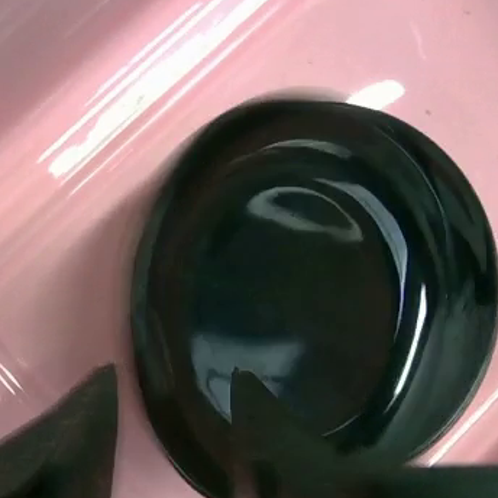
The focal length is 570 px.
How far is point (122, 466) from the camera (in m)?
0.265
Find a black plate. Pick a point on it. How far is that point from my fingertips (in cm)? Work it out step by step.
Where the fingertips would meet: at (176, 382), depth: about 14.9 cm
Black plate: at (317, 252), depth: about 22.5 cm
Forward = object depth - fingertip depth = 22.5 - 14.9 = 7.6 cm
Right of the fingertips: about 5.2 cm
Down from the fingertips: about -4.2 cm
Total distance = sqrt(forward^2 + right^2 + down^2) = sqrt(7.6^2 + 5.2^2 + (-4.2)^2) = 10.1 cm
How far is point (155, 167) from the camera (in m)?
0.260
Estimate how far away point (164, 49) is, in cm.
25.7
